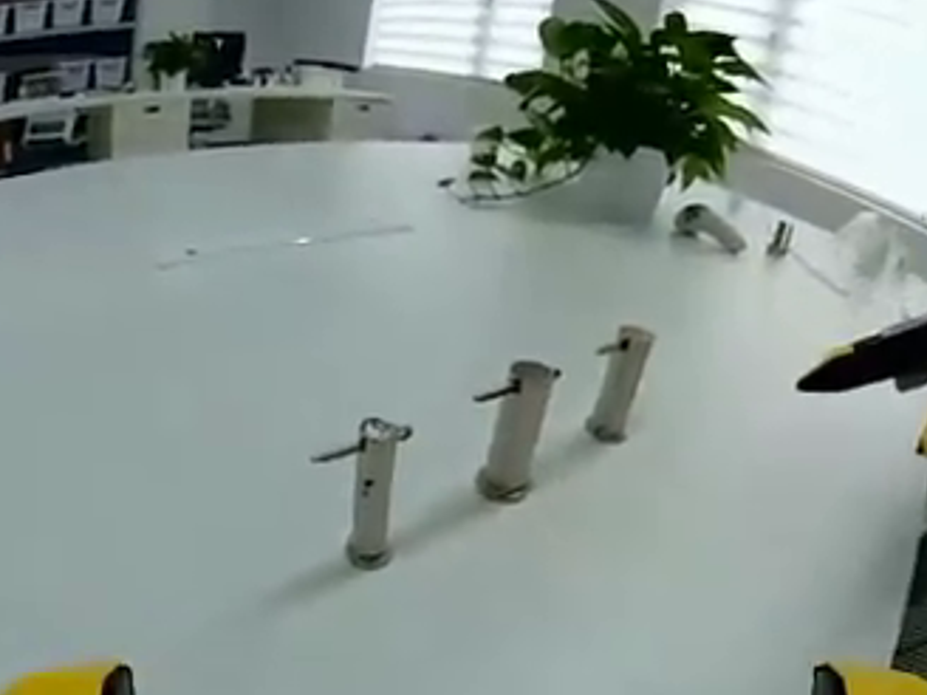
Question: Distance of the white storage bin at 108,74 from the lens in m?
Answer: 3.651 meters.

